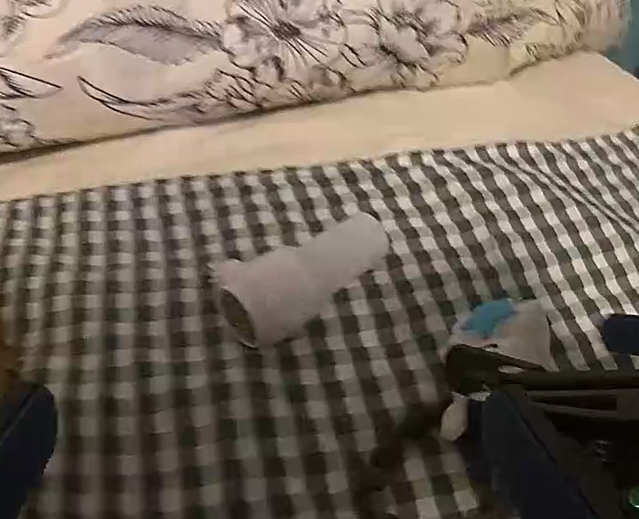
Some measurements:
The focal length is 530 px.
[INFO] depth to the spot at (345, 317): 291 mm
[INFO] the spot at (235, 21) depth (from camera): 383 mm
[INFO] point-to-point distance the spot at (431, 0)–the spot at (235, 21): 184 mm
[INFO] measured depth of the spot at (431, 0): 435 mm
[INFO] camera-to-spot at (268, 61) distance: 397 mm
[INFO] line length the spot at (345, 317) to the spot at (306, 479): 97 mm
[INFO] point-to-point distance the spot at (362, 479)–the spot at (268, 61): 314 mm
